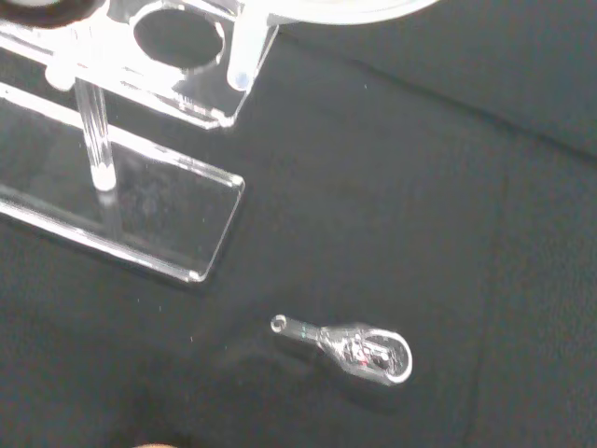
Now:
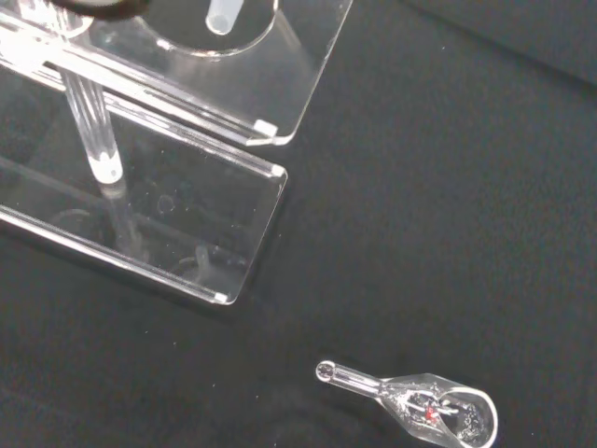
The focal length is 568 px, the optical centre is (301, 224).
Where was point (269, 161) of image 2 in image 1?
[230, 173]
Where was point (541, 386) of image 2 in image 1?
[448, 336]
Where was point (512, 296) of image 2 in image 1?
[423, 270]
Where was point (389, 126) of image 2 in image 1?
[324, 146]
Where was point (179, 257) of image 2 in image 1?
[160, 245]
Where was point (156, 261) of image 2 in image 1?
[141, 248]
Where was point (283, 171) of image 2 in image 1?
[241, 180]
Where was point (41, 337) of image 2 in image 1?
[54, 305]
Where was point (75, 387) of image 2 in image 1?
[81, 342]
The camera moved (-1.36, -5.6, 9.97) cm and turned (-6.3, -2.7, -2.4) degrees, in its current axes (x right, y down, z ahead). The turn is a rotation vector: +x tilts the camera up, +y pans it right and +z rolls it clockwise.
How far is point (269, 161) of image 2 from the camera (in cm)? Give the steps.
Match in image 1: (230, 173)
Lens distortion: small
With the camera's turn undone = (230, 173) rotated by (6.3, 2.7, 2.4) degrees = (260, 107)
Shift in y = 107 − 161 = -54 px
Pixels from centre = 107 − 224 = -117 px
Depth = (focal length × move down − pixels from centre × move ahead) ÷ shift = (568 × (-5.6) − (-117) × 9.97) ÷ (-54) = (-3180.8 − (-1166.49)) ÷ (-54) = -2014.31 ÷ (-54) = 37.3 cm
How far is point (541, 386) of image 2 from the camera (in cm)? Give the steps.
Match in image 1: (448, 336)
Lens distortion: small
With the camera's turn undone = (448, 336) rotated by (6.3, 2.7, 2.4) degrees = (471, 280)
Shift in y = 280 − 386 = -106 px
Pixels from centre = 280 − 224 = 56 px
Depth = (focal length × move down − pixels from centre × move ahead) ÷ shift = (568 × (-5.6) − 56 × 9.97) ÷ (-106) = (-3180.8 − 558.32) ÷ (-106) = -3739.12 ÷ (-106) = 35.3 cm
